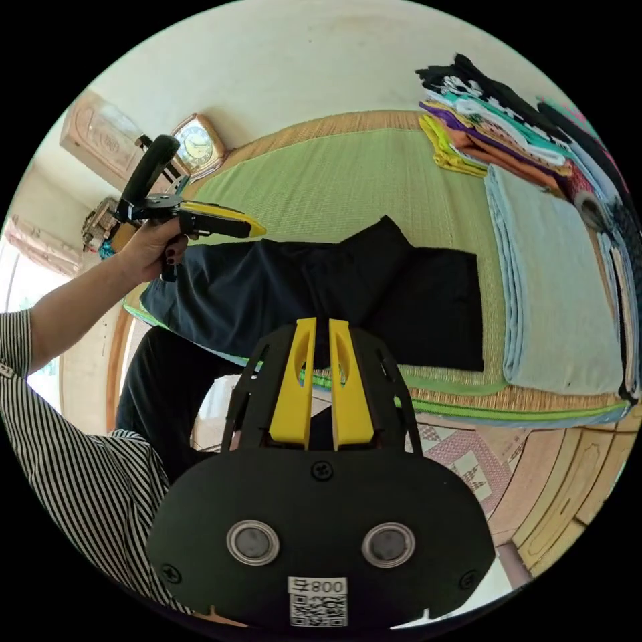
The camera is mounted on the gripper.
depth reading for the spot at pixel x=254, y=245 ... 14 in
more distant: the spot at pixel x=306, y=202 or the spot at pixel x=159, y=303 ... The spot at pixel x=159, y=303
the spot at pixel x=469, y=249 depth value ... 10 in
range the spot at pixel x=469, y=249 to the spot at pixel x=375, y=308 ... 8 in
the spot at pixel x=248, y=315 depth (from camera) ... 13 in
